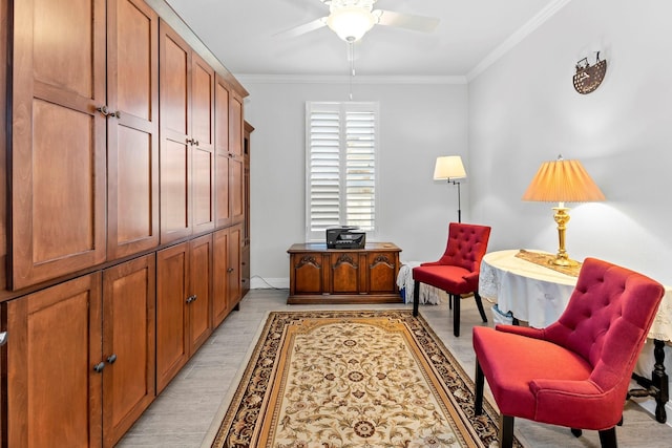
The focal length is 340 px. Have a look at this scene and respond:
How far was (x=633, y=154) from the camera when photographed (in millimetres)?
2082

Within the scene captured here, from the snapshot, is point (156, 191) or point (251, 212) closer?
point (156, 191)

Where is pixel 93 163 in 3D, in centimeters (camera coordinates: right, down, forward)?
(-97, -24, 137)

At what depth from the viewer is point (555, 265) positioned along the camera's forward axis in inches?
90.4

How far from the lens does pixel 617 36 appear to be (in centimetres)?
218

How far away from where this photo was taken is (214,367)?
2.44 meters

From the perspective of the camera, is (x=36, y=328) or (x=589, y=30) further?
(x=589, y=30)

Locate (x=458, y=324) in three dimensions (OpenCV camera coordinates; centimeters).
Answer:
(107, 88, 300)

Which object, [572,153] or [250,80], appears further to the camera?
[250,80]

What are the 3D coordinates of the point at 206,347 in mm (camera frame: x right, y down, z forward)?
(-1040, 994, 2754)

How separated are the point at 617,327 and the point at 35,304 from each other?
209cm

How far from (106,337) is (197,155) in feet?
4.58

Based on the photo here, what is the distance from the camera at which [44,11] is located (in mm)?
1134

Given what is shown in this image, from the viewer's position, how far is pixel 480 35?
3344mm

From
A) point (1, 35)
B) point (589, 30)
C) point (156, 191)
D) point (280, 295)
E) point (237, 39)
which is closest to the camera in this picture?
point (1, 35)

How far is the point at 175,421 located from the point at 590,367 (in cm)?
208

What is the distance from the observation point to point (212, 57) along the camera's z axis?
2723 millimetres

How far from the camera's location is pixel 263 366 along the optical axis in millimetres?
2449

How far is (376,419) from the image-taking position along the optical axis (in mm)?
1872

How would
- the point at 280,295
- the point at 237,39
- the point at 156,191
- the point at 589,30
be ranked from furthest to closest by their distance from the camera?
the point at 280,295, the point at 237,39, the point at 589,30, the point at 156,191

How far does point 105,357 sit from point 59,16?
1.33 metres

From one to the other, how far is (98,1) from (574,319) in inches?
102

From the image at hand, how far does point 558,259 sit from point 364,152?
2.69 metres
